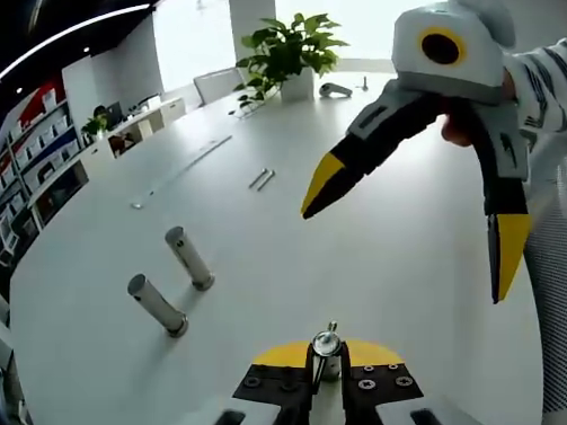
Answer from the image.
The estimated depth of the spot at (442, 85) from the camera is 11 cm.
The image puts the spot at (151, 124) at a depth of 270 cm.
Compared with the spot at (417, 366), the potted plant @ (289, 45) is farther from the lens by 57 cm.
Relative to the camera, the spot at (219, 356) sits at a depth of 16 cm.
